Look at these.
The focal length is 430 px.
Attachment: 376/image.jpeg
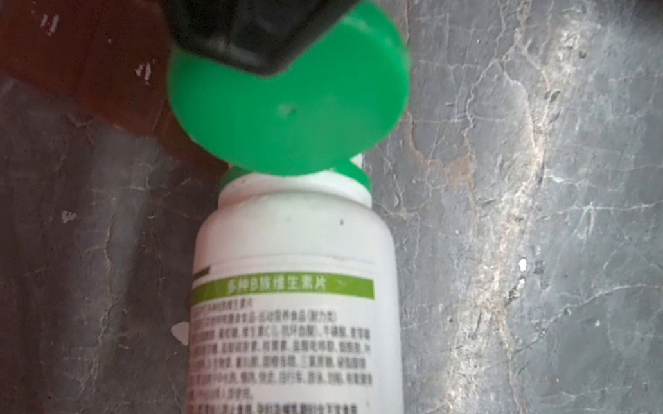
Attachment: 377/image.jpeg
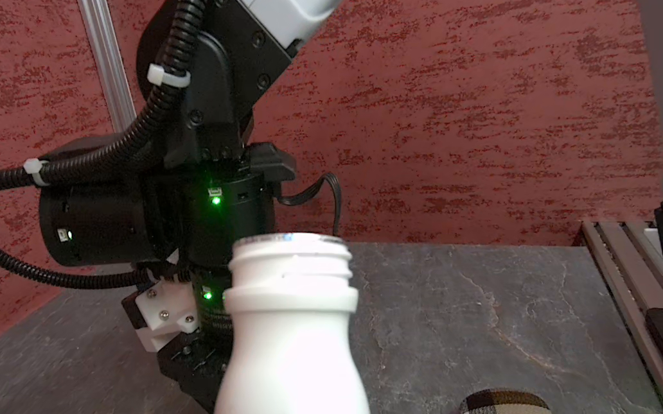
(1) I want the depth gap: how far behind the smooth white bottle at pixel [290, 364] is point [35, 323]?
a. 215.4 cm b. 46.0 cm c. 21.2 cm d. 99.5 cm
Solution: b
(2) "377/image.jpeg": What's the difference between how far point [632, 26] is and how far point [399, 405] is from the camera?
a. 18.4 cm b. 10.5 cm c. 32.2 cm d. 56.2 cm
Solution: a
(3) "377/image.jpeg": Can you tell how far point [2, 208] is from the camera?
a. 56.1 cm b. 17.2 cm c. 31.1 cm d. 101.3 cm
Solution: a
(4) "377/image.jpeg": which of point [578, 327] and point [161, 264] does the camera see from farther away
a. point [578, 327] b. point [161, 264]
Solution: a
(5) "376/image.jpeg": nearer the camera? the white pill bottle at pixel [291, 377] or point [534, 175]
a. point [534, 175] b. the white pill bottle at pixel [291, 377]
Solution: b
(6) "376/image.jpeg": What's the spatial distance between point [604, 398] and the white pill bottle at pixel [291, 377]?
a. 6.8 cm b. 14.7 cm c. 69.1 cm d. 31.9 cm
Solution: b
